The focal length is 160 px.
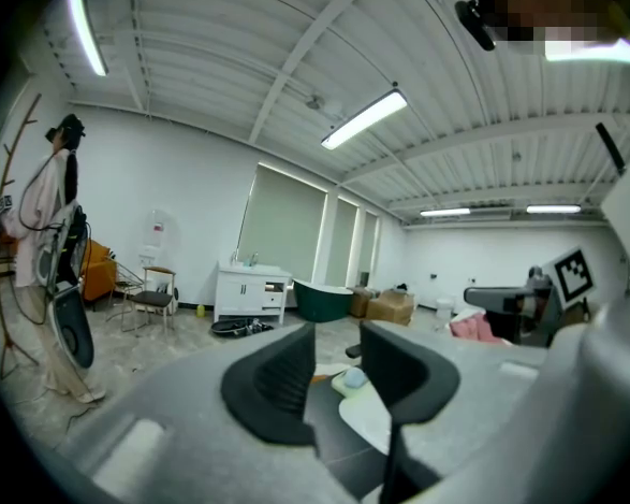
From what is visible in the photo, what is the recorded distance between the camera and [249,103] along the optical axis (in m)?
1.582

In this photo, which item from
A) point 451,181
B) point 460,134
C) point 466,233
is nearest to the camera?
point 460,134

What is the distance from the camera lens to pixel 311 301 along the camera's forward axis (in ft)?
8.358

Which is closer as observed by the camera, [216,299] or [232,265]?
[216,299]

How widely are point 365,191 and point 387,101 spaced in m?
2.528

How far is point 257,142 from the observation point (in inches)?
86.92

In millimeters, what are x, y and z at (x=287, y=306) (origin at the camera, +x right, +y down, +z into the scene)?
(-511, 988, 2865)

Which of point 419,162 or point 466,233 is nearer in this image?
point 419,162

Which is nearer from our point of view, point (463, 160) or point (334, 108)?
point (334, 108)

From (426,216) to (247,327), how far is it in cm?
520.7

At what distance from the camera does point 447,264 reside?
3.649 m

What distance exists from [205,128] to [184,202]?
1141 mm

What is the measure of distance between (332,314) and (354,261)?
151.6 centimetres

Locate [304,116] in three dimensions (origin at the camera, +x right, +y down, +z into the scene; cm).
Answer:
(-18.3, -176.2, 173.7)

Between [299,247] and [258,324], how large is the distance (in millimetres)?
1620

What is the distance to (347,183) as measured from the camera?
301.6cm

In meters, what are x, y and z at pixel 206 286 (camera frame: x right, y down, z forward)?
(-1.646, 0.528, 2.244)

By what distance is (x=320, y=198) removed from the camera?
3295mm

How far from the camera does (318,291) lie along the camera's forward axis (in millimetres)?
2522

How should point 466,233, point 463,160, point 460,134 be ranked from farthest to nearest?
1. point 466,233
2. point 463,160
3. point 460,134

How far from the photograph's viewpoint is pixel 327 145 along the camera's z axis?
1841 millimetres

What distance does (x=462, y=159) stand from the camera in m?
1.630

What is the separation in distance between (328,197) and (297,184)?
735mm
